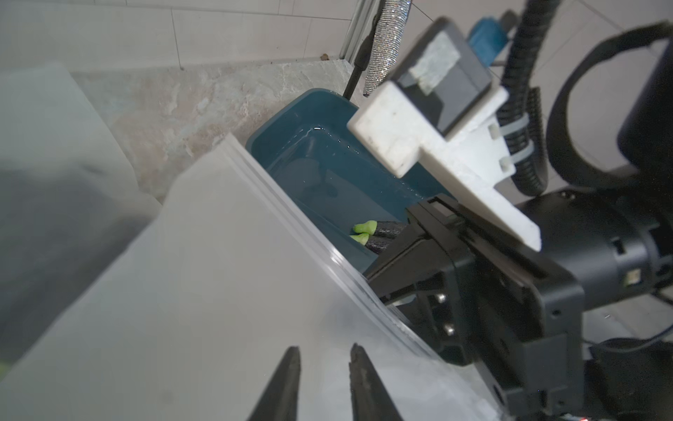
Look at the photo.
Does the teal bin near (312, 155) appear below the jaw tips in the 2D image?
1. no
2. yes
1

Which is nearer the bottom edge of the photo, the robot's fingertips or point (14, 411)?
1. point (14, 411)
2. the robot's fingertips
1

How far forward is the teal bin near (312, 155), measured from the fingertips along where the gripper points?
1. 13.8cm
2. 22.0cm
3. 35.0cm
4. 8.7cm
3

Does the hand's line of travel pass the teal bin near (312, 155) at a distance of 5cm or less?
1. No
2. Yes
2

